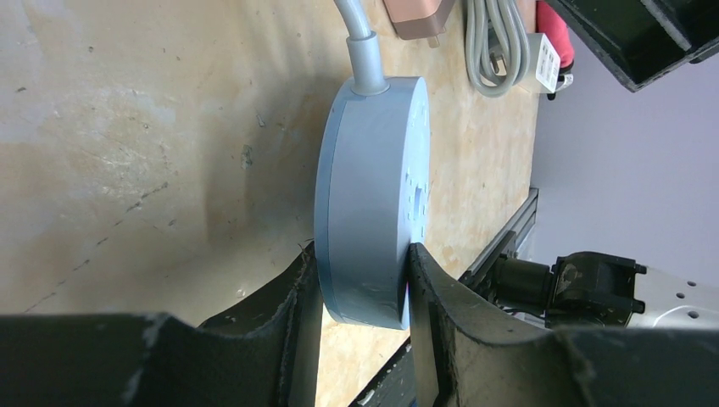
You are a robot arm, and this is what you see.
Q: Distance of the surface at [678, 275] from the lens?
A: approximately 62.5 centimeters
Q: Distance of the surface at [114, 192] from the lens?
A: approximately 10.1 centimeters
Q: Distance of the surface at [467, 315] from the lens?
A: approximately 7.7 centimeters
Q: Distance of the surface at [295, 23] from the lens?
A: approximately 14.7 centimeters
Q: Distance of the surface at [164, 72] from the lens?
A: approximately 10.8 centimeters
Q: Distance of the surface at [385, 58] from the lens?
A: approximately 20.5 centimeters
